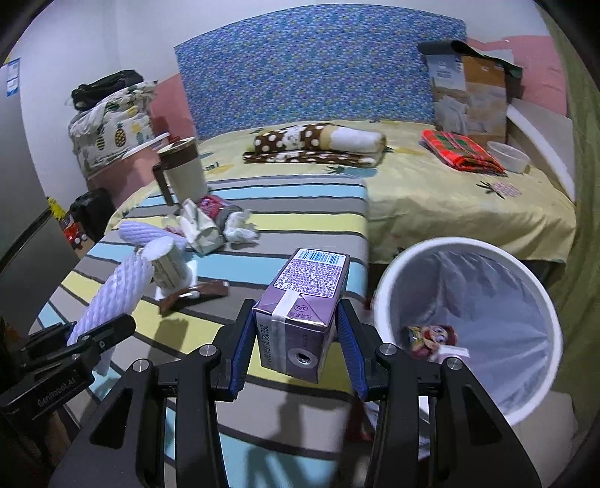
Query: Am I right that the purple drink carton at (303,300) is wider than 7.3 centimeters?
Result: no
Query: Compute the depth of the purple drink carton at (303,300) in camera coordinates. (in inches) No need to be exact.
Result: 4 inches from the camera.
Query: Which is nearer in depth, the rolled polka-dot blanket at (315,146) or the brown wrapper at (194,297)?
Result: It looks like the brown wrapper is nearer.
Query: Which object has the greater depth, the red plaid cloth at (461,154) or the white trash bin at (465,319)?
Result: The red plaid cloth is more distant.
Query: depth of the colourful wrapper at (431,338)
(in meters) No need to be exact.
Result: Depth: 0.26 meters.
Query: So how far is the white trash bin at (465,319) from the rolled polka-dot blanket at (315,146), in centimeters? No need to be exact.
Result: Roughly 68 centimeters in a straight line.
